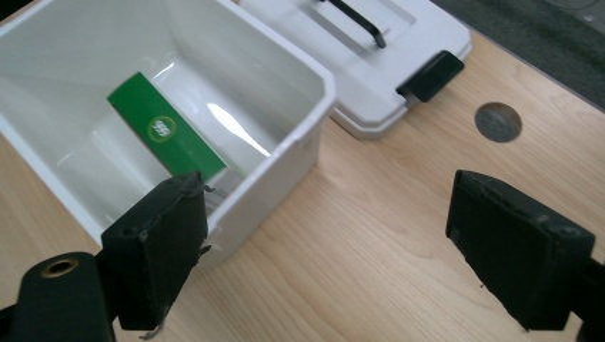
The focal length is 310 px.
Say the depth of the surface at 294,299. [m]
0.284 metres.
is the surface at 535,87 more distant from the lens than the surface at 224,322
Yep.
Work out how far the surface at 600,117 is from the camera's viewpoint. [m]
0.328 metres.
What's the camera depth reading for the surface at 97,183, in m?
0.317 metres.
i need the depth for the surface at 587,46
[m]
1.089 metres.
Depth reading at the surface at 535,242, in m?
0.064 metres.
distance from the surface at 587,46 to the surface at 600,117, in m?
1.094 metres.
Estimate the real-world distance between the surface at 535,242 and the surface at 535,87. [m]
0.368 metres.
